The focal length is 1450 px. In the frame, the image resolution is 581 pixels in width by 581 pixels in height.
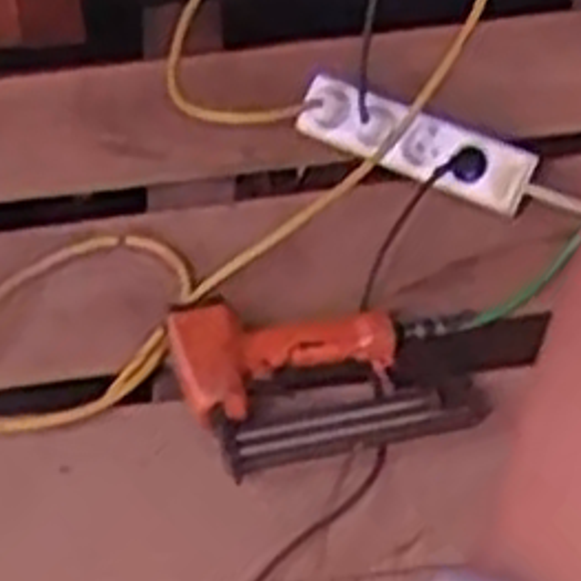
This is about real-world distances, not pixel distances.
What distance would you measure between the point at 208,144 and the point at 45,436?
391mm

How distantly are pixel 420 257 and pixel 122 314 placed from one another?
278 mm

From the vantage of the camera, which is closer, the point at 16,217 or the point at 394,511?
the point at 394,511

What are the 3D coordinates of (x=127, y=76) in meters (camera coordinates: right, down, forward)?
(-0.172, -0.225, 1.543)

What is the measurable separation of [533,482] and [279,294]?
947 millimetres

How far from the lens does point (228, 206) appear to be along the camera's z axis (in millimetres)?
1425

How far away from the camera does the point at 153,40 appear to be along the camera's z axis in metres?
1.655

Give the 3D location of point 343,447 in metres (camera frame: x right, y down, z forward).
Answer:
(0.044, 0.130, 1.194)

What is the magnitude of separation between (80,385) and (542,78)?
632 mm

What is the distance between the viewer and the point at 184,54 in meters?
1.564

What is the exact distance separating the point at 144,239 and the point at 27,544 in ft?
1.113

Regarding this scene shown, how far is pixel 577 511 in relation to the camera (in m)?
0.426

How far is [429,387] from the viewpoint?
1228mm

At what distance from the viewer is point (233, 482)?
3.845ft

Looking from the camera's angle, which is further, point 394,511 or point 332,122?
point 332,122

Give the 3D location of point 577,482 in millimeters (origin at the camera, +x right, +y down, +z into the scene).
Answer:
(86, 58, 429)

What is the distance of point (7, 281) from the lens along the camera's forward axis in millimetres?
1349

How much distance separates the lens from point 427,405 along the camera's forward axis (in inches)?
47.95

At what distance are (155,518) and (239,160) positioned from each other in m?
0.437

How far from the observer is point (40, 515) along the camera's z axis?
1.164 metres
